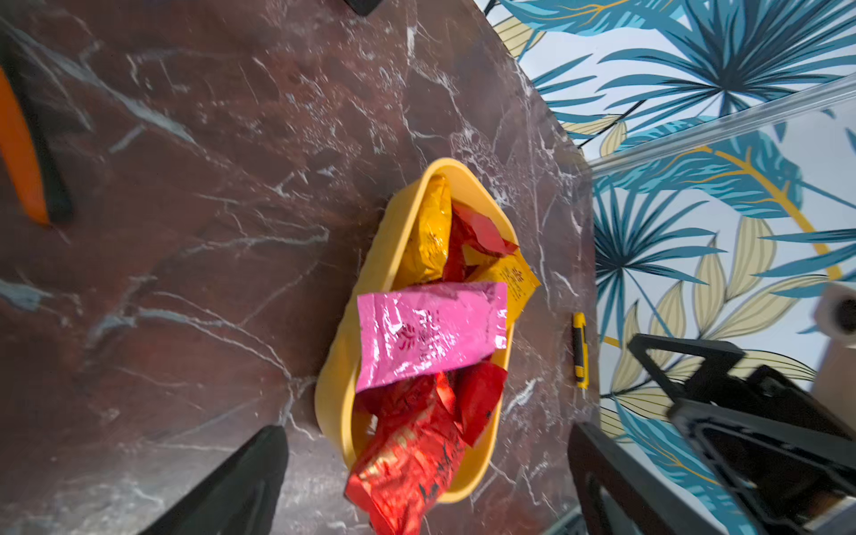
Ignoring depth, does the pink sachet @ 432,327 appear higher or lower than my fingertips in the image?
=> In the image, the pink sachet @ 432,327 appears higher than the fingertips.
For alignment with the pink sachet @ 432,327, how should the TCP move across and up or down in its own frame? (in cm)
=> The sideways and vertical offset from the gripper's axis to the pink sachet @ 432,327 is 0.3 centimeters to the right and 2.8 centimeters down.
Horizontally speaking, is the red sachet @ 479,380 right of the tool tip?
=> Yes
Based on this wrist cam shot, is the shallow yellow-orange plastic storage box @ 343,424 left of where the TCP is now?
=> Yes
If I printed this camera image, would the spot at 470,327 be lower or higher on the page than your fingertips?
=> In the camera image, the spot at 470,327 appears higher than the fingertips.
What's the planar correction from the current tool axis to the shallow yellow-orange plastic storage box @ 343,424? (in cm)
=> It's 4.7 centimeters to the left and 6.1 centimeters down in the gripper's frame.
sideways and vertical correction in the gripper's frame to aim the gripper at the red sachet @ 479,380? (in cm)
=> To center the red sachet @ 479,380 on the tool axis, the gripper moves 3.8 centimeters to the right and 7.9 centimeters down.
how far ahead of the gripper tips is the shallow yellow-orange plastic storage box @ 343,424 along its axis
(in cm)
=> 5.0 centimeters more.
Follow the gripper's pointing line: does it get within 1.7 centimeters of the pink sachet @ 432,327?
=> No
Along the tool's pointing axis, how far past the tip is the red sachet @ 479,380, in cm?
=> About 9.7 centimeters along the axis.
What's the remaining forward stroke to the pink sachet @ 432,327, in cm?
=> The pink sachet @ 432,327: 8.9 centimeters.
